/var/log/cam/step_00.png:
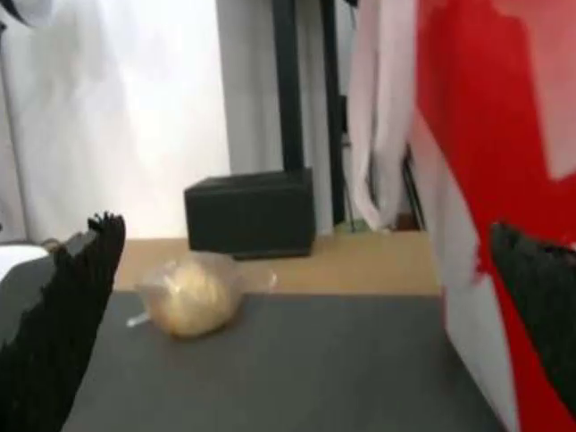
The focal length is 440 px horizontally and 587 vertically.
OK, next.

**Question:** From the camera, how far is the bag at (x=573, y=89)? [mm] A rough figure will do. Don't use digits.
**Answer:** One hundred sixty-four millimetres.

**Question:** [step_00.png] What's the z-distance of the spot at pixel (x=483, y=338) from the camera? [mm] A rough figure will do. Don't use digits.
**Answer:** Two hundred thirty-five millimetres.

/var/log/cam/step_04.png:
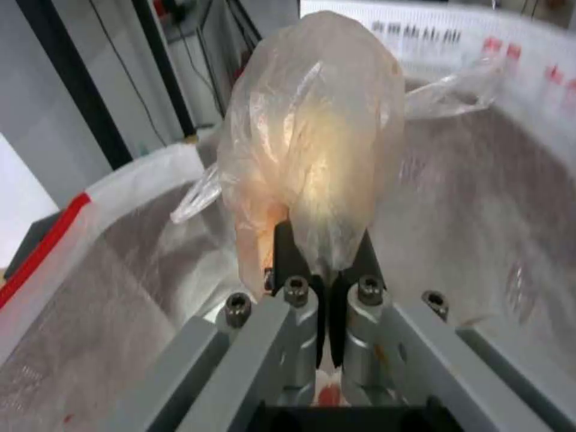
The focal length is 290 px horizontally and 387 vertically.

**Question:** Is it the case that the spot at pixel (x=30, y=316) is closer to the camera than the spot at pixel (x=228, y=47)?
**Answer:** Yep.

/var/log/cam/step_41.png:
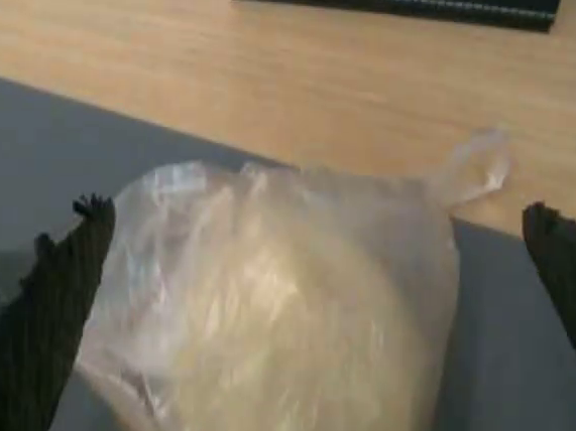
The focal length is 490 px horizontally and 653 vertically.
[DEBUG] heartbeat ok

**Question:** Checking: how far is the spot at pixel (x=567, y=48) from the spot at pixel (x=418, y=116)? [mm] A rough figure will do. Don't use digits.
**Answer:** One hundred one millimetres.

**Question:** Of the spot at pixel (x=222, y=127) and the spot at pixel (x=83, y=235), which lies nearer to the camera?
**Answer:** The spot at pixel (x=83, y=235).

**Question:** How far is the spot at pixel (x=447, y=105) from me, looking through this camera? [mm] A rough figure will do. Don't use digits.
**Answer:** Two hundred forty-seven millimetres.

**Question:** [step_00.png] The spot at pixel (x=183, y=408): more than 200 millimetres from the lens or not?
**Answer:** Yep.

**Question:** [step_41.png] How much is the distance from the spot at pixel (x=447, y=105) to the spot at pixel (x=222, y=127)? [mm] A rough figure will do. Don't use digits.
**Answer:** One hundred twelve millimetres.

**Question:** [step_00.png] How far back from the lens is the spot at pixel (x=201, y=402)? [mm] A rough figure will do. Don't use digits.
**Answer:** Three hundred seventy millimetres.

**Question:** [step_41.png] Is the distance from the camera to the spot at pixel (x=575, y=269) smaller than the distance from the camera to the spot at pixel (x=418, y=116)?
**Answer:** Yep.

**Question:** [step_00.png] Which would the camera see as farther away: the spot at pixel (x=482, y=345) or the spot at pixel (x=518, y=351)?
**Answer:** The spot at pixel (x=482, y=345).

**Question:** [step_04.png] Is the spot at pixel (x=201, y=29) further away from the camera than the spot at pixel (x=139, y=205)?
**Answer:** Yep.

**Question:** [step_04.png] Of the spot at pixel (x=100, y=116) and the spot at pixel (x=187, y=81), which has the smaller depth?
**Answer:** The spot at pixel (x=100, y=116).

